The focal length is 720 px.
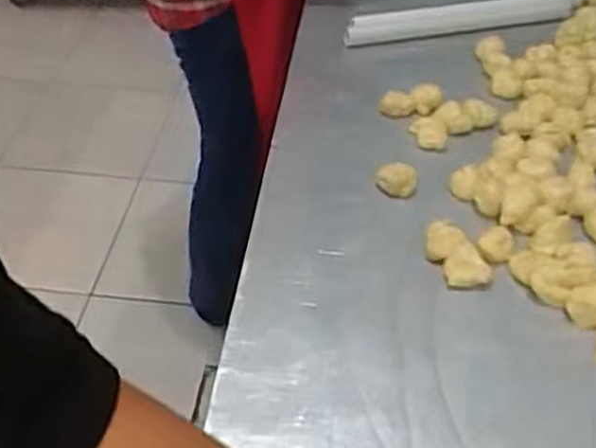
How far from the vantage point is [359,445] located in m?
0.448

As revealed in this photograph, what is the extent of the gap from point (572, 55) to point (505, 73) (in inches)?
3.04

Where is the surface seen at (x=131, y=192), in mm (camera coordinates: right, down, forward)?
(-420, -79, 1826)

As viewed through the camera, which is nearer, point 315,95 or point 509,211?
point 509,211

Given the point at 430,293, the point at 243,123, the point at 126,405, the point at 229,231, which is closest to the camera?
the point at 126,405

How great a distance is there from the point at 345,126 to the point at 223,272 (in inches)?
29.46

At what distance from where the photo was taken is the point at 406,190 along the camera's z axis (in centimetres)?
60.3

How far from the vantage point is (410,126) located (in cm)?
66.4

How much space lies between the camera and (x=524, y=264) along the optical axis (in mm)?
548

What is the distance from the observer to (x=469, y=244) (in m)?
0.555

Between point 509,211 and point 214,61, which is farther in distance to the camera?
point 214,61

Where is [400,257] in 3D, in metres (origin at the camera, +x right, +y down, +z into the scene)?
(0.080, 0.026, 0.557)

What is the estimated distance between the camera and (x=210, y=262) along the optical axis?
4.500 ft

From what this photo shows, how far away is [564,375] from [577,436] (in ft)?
0.146

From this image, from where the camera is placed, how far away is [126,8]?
2309 mm

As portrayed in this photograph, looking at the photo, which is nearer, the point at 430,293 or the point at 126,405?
the point at 126,405

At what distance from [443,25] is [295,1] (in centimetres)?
25.1

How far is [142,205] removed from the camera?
1808mm

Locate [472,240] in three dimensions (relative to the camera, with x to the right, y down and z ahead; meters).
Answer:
(0.136, 0.013, 0.559)

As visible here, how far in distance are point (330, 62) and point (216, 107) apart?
416 mm

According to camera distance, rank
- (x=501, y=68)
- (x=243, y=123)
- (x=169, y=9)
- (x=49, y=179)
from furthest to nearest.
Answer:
(x=49, y=179), (x=243, y=123), (x=169, y=9), (x=501, y=68)

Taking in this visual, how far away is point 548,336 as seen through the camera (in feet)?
1.664

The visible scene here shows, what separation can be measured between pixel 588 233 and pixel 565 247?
48 millimetres
